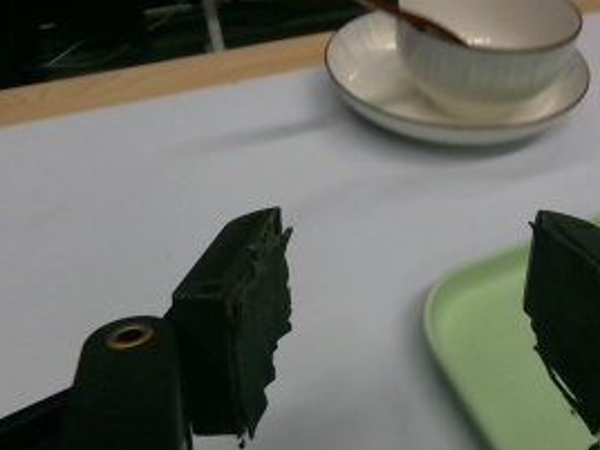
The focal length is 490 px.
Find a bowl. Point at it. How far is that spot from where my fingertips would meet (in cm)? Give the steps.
Where the fingertips would meet: at (404, 263), depth ≈ 11.4 cm
Bowl: at (516, 21), depth ≈ 32.9 cm
Ahead = object depth - fingertip depth = 32.9 - 11.4 = 21.5 cm
Right of the fingertips ≈ 9.5 cm
Down from the fingertips ≈ -15.0 cm
Total distance = √(ahead² + right² + down²) = √(21.5² + 9.5² + (-15.0)²) = 27.9 cm
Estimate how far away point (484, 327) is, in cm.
21.9
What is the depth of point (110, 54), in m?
1.764
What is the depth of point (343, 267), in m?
0.246
